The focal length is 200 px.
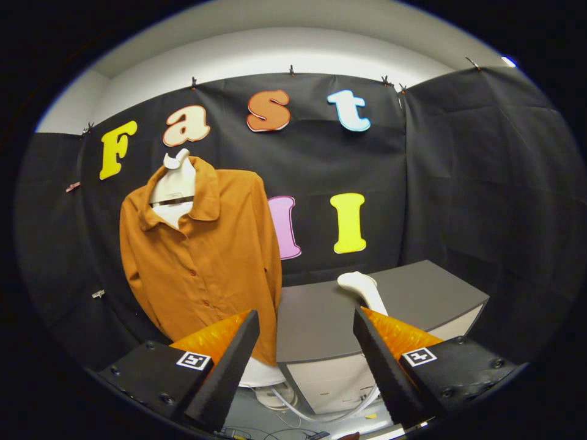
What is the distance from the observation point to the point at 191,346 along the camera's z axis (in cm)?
7.9

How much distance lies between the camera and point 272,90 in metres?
0.765

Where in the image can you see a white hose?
[309, 418]

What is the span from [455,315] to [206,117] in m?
1.174

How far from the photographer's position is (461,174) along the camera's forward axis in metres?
0.648

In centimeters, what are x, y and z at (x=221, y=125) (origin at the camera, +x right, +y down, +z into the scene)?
(-32.8, -48.4, 76.0)

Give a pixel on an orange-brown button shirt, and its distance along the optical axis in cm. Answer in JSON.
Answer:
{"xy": [204, 257], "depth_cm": 41.3}

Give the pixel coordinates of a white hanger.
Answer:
(175, 181)

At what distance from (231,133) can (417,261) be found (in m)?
1.211

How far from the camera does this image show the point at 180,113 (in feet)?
2.354

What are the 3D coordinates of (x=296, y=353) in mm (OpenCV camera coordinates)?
(2, 285, 295)

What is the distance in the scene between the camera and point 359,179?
35.29 inches

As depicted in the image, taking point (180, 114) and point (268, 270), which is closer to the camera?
point (268, 270)

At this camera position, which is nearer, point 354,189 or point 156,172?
point 156,172

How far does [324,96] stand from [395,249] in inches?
39.26

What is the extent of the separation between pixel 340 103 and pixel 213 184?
0.810 meters

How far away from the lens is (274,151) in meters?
0.825

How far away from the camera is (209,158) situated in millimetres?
780

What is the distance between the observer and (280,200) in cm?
86.8

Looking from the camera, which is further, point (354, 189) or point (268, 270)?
point (354, 189)
